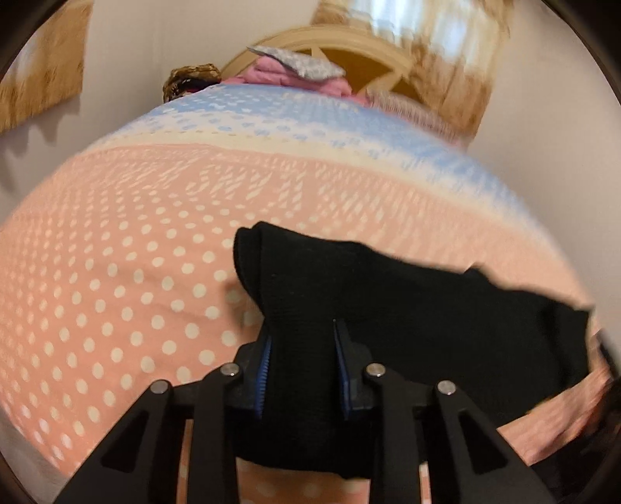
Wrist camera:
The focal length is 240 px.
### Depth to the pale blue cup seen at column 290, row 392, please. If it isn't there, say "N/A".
N/A

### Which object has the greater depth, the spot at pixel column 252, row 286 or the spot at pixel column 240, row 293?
Farther: the spot at pixel column 240, row 293

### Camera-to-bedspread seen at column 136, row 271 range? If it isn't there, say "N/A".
12.8cm.

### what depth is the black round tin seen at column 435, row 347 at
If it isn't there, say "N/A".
N/A

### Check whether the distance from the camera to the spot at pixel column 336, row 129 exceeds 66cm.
No

